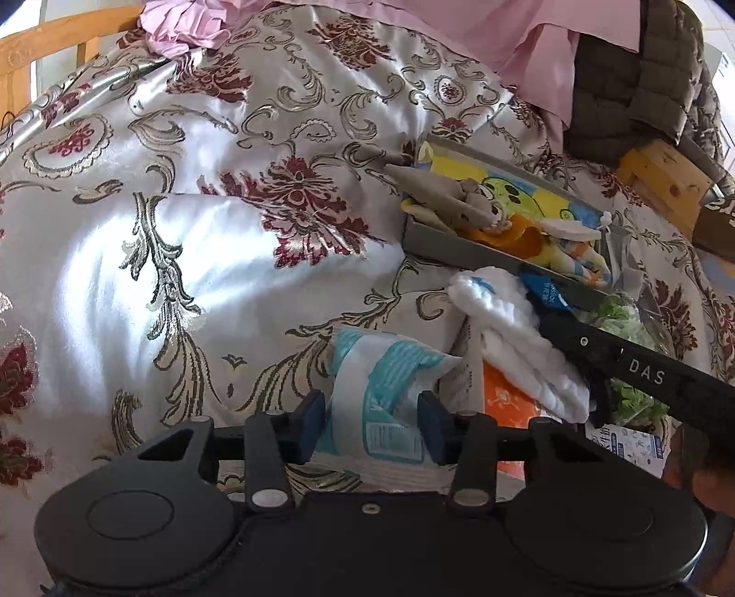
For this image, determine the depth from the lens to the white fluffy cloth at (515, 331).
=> 19.7 cm
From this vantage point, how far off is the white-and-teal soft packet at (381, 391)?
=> 13.7 cm
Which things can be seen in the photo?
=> There is a patterned cover, a white and teal packet, a fluffy white item, an orange and white package, a grey box with colourful things in it, a clear bag with something green, pink fabric and a black gripper.
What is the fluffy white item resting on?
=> It is resting partly on a white and orange package.
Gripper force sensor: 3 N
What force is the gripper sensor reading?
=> The gripper force sensor reads 3 N.
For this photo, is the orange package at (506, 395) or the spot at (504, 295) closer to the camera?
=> the orange package at (506, 395)
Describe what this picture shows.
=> A black gripper is held over a shiny patterned cloth where a soft packet, a fluffy white item, a shallow box and other small things are lying.
